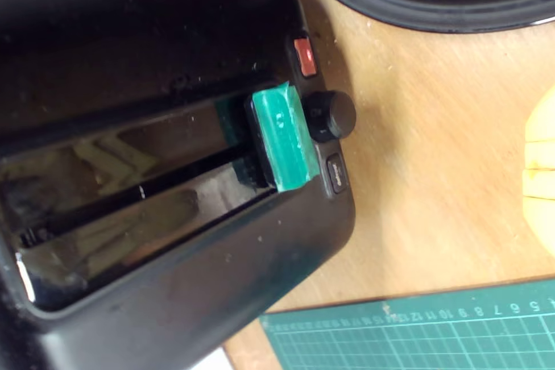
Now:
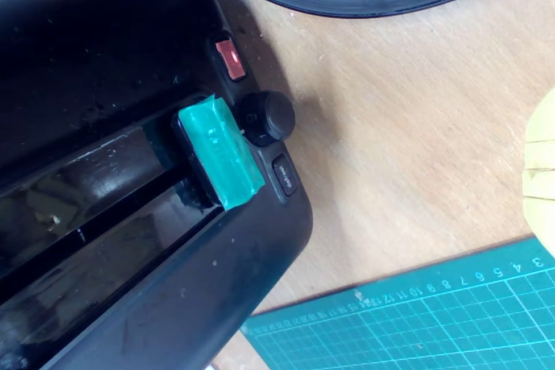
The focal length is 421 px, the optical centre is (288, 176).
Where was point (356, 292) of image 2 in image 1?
[384, 305]
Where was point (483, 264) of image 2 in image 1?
[520, 296]
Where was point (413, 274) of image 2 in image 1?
[446, 296]
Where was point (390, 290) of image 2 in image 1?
[420, 308]
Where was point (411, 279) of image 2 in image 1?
[443, 301]
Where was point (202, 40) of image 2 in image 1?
[282, 35]
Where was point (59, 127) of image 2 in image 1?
[152, 87]
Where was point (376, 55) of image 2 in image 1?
[445, 71]
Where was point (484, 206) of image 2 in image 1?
[531, 236]
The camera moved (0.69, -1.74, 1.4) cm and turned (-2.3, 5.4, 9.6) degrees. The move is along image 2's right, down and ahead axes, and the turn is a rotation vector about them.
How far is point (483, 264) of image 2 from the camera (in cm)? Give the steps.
Same point in image 1: (520, 296)
Lens distortion: small
Corrected for the turn = (520, 296) rotated by (2.3, -5.4, -9.6) degrees = (483, 238)
Disparity in y = 238 − 264 = -26 px
Pixels from centre = 238 − 176 = 62 px
Depth = (focal length × move down − pixels from centre × move ahead) ÷ disparity = (421 × (-1.74) − 62 × 1.4) ÷ (-26) = (-732.54 − 86.8) ÷ (-26) = -819.34 ÷ (-26) = 31.5 cm
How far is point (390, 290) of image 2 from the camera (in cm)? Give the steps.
Same point in image 1: (420, 308)
Lens distortion: small
Corrected for the turn = (420, 308) rotated by (2.3, -5.4, -9.6) degrees = (394, 267)
Disparity in y = 267 − 290 = -23 px
Pixels from centre = 267 − 176 = 91 px
Depth = (focal length × move down − pixels from centre × move ahead) ÷ disparity = (421 × (-1.74) − 91 × 1.4) ÷ (-23) = (-732.54 − 127.4) ÷ (-23) = -859.94 ÷ (-23) = 37.4 cm
